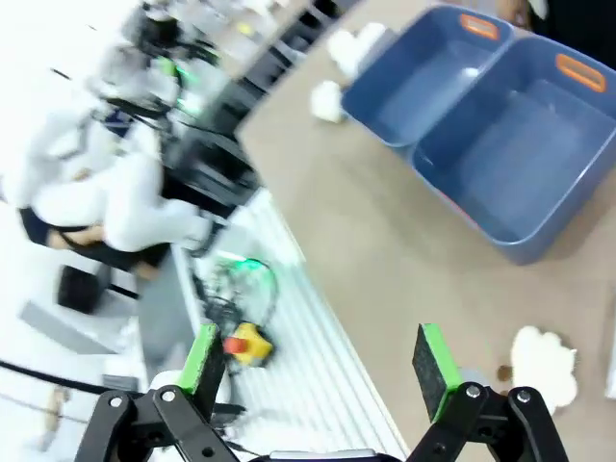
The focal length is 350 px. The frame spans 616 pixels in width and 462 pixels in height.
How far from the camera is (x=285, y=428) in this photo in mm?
673

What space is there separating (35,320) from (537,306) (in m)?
1.227

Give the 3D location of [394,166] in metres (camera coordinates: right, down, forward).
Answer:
(0.140, -0.117, 0.554)

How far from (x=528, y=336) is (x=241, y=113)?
6.254ft

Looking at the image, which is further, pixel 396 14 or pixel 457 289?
pixel 396 14

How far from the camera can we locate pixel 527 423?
3.02 inches

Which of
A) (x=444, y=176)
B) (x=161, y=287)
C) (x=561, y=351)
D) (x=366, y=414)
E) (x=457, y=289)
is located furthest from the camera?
(x=161, y=287)

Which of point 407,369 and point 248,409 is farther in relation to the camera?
point 248,409

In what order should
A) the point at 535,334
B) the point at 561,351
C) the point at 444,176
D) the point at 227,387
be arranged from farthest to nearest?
the point at 227,387
the point at 444,176
the point at 535,334
the point at 561,351

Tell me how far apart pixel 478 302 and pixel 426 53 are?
44.9 cm

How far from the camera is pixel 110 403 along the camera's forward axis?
0.086 m

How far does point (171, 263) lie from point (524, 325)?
106.7 centimetres

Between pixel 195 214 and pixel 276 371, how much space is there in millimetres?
439

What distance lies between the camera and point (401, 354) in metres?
0.433

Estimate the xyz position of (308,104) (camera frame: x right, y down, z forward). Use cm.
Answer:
(-0.1, -31.4, 78.2)

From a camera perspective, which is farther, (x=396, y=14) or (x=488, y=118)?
(x=396, y=14)

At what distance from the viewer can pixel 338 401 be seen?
0.623 metres

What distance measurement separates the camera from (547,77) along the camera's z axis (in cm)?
39.1

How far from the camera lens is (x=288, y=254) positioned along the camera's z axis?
0.862 metres

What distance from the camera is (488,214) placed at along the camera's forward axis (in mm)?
415

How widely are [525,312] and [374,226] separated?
26.3 centimetres

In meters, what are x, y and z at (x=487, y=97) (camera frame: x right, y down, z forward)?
(0.246, -0.193, 0.411)

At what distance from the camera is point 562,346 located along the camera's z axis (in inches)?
11.92
